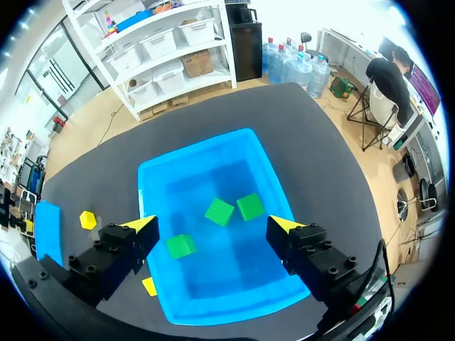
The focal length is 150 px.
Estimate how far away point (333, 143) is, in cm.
23.9
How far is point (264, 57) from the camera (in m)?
1.259
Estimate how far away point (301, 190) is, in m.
0.215
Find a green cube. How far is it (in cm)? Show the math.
Position in the image: (220, 211)
Edge pixels: (210, 206), (230, 217)
Span in the image = sqrt((230 - 210)^2 + (217 - 206)^2) = 23 px
Real span ≈ 3.0 cm
Distance from the camera = focal length * real span / span in the image = 150 * 3.0 / 23 = 19.6 cm
